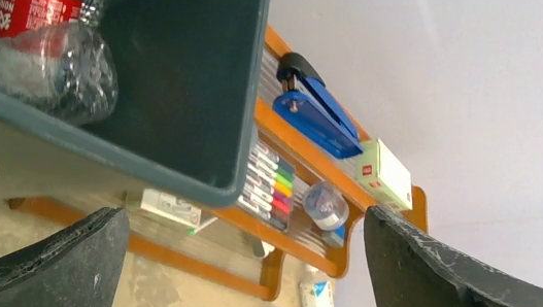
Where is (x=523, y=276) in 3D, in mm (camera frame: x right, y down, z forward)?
(508, 247, 898)

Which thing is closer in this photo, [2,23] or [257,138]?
[2,23]

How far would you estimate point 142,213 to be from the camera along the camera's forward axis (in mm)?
596

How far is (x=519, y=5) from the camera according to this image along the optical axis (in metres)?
0.455

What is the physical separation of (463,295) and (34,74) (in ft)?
0.805

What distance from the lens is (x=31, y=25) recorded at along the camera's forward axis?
34.8 centimetres

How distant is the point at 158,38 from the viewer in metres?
0.395

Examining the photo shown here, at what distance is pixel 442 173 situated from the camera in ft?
2.650

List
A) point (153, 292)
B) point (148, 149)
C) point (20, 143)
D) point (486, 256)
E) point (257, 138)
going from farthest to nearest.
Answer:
point (486, 256), point (153, 292), point (257, 138), point (148, 149), point (20, 143)

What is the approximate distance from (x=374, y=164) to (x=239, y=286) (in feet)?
1.162

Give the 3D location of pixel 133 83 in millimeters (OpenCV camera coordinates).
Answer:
(-122, -62, 389)

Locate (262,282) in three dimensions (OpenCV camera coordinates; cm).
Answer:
(-1.7, 23.8, 82.5)

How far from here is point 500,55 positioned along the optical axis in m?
0.525

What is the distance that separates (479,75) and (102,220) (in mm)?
551

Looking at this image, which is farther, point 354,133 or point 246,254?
point 246,254

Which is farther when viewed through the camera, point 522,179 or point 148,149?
point 522,179

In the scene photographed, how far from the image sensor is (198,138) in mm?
313

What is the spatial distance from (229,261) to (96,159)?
23.43 inches

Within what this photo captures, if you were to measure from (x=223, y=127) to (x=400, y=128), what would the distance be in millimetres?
460

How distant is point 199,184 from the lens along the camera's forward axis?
25.0 cm

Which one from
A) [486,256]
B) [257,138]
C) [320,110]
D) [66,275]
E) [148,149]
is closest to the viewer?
[66,275]

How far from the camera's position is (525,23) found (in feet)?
1.556

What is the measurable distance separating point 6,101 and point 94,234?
0.289ft
